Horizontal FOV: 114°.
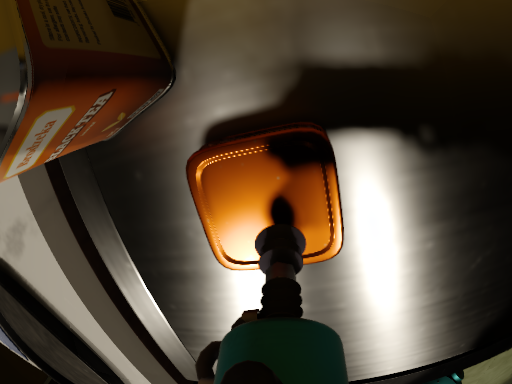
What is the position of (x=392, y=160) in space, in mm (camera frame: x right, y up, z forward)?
(76, 17, 128)

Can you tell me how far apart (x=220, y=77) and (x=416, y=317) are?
23.1 centimetres

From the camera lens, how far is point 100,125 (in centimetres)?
10.8

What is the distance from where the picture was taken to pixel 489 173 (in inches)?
4.68

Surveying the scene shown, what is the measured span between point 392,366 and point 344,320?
0.11 metres

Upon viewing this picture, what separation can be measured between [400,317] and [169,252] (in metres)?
0.19

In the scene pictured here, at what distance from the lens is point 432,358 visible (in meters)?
0.19

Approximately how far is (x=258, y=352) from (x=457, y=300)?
0.21m

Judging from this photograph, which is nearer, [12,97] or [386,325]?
[12,97]

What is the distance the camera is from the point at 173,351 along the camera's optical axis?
233 mm

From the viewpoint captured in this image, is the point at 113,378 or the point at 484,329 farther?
the point at 113,378

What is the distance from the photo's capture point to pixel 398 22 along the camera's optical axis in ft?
0.33

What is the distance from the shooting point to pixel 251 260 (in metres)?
0.15

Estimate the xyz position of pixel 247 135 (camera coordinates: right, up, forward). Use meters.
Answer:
(-0.004, 0.028, 0.126)

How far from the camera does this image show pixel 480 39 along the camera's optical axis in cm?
9.0

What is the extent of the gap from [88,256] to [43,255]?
0.04 meters

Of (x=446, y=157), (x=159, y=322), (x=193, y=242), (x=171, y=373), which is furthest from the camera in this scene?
(x=171, y=373)

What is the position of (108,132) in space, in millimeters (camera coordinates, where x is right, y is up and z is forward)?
(-85, 34, 130)

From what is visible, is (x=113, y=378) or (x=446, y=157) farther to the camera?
(x=113, y=378)

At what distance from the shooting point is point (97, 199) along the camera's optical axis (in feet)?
0.55

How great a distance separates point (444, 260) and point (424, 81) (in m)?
0.12

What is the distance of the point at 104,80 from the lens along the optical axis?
0.07m

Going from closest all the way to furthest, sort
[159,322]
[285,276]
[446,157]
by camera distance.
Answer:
1. [285,276]
2. [446,157]
3. [159,322]
